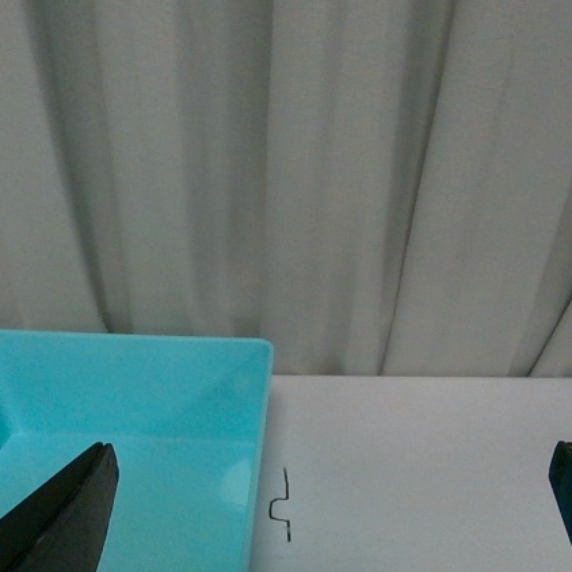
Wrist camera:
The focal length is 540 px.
**Question:** How far ahead, along the approach direction, is the thin dark squiggle seen at (x=288, y=525) from the gripper fingers in cm? Digits only.
**Answer:** 19.7

**Question:** quick one: wrist camera frame, up or down for the fingers to point at the thin dark squiggle seen at (x=288, y=525)
**Answer:** down

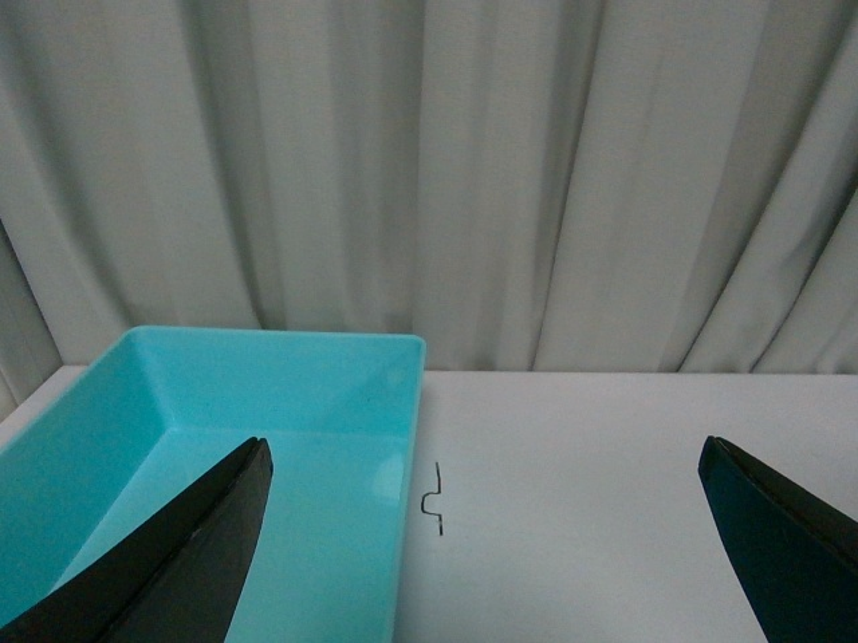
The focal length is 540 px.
**Question:** How far ahead, along the approach direction, is the turquoise bin seen at (x=201, y=456) from the gripper fingers in cm? Digits only.
**Answer:** 25.8

**Question:** quick one: wrist camera frame, up or down for the fingers to point at the turquoise bin seen at (x=201, y=456)
**Answer:** down

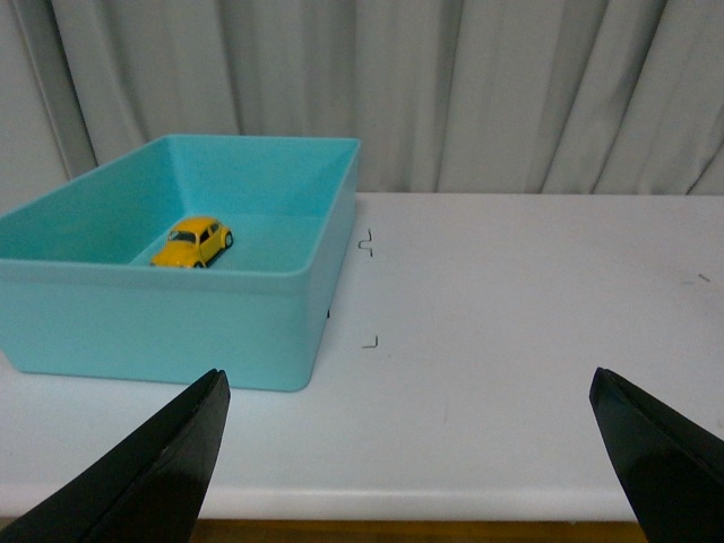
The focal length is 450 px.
**Question:** How far ahead, along the approach direction, is the beetle seen at (x=192, y=242) from the gripper fingers in cm? Digits only.
**Answer:** 34.1

